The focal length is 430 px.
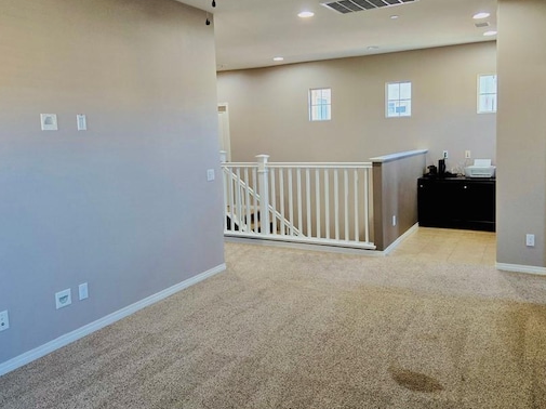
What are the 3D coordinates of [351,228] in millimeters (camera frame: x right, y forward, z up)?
(1418, 7714, -430)

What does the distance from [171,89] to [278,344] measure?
250 centimetres

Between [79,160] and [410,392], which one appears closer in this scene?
[410,392]

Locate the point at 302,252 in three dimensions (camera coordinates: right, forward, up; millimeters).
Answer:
(369, 5421, -595)

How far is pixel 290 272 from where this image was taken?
464 centimetres

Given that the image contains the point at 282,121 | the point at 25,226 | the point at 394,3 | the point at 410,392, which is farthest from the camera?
the point at 282,121

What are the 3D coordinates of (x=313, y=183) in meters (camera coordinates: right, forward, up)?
(0.77, 8.23, 0.41)

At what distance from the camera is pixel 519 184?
421cm

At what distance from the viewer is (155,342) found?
321cm

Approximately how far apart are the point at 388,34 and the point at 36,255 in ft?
15.8

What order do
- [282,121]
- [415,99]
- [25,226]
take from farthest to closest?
[282,121], [415,99], [25,226]

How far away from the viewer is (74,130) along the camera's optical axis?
3.24 m

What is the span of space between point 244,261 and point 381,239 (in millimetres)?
1625

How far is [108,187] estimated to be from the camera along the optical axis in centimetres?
354

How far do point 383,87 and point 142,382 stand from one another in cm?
601

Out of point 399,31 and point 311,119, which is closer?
point 399,31

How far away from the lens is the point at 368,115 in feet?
24.1

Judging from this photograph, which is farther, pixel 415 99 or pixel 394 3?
pixel 415 99

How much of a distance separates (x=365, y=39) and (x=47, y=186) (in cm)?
456

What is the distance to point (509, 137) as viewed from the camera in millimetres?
4172

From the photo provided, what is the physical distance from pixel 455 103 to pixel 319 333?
4925 millimetres

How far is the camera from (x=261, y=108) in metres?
8.32

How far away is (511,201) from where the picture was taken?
4268mm
